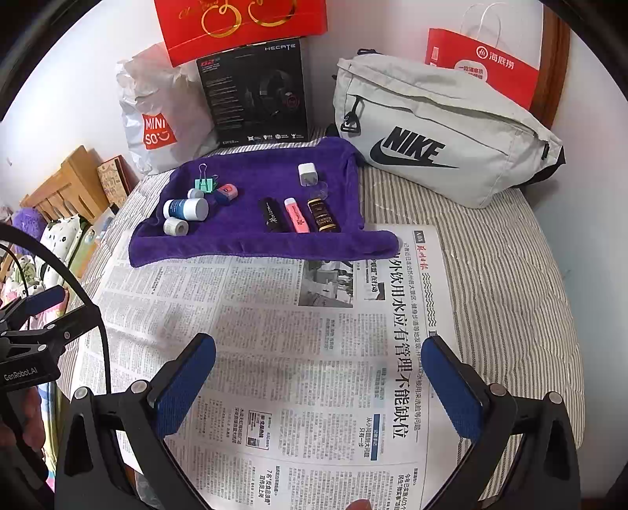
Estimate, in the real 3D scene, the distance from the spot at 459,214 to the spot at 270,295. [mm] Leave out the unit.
309
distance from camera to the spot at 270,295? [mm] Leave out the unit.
276
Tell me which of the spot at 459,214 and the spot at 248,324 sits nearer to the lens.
spot at 248,324
